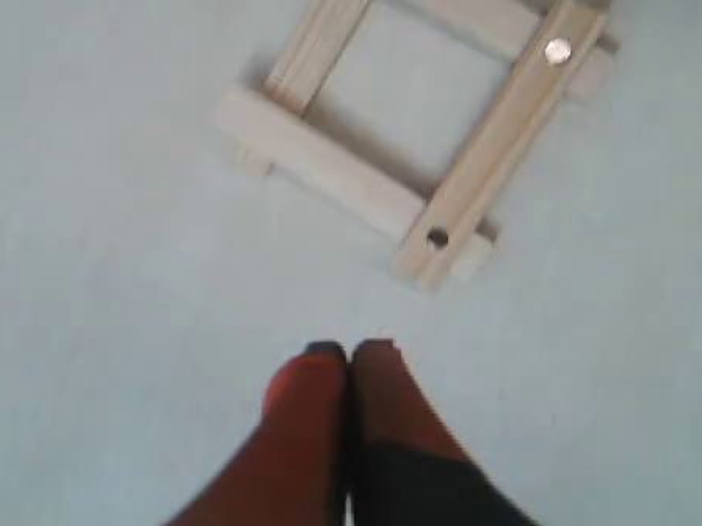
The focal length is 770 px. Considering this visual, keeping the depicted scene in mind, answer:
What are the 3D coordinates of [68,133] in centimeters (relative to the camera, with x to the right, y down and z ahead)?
(-11.1, -5.1, 29.9)

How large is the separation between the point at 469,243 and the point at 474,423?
64 mm

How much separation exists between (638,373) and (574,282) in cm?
3.6

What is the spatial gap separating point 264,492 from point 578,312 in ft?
0.686

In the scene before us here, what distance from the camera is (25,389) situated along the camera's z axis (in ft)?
1.025

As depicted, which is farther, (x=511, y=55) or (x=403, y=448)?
(x=511, y=55)

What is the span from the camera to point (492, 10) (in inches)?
10.13

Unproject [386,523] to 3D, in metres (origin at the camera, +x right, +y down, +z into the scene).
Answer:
(0.003, 0.024, 0.074)

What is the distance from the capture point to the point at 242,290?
0.291 meters

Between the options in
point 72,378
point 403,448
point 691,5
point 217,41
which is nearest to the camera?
point 403,448

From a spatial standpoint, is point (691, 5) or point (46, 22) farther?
point (46, 22)

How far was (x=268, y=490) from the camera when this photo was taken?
0.257ft

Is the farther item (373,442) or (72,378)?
(72,378)

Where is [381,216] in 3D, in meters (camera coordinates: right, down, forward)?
(0.011, -0.017, 0.277)

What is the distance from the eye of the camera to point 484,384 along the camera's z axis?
0.277 meters

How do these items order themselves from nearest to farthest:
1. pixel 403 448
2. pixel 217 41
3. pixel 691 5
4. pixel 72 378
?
pixel 403 448 → pixel 691 5 → pixel 217 41 → pixel 72 378

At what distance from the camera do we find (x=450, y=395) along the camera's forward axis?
28.0 centimetres

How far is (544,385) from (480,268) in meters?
0.046

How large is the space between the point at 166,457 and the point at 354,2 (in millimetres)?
185

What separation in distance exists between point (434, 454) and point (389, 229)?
0.636 ft

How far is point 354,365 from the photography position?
0.107m

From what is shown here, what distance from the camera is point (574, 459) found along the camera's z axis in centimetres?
27.4

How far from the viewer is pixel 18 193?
305mm
